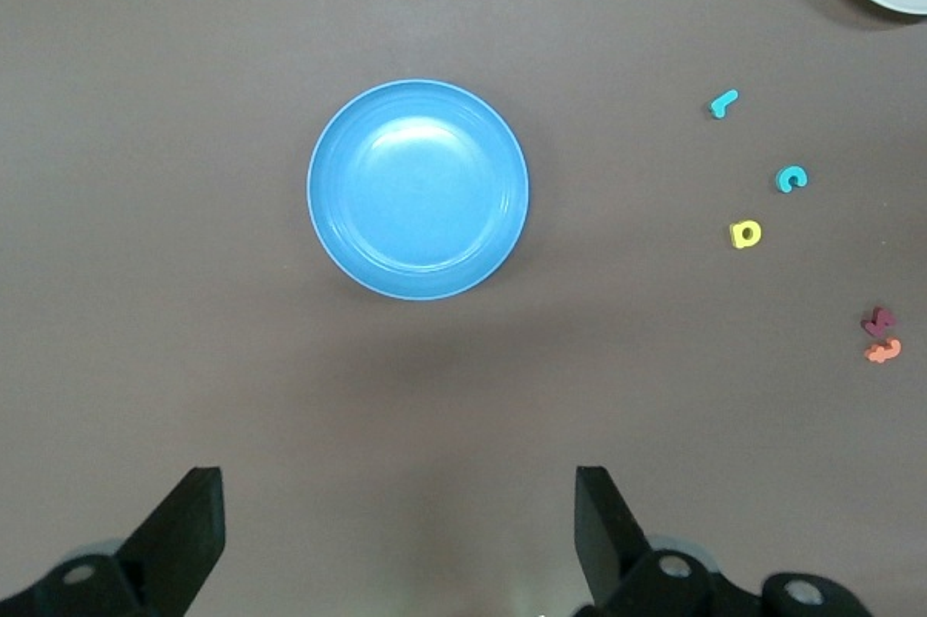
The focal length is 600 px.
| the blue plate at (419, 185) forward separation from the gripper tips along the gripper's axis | 15.4 inches |
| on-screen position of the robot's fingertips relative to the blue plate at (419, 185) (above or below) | below |
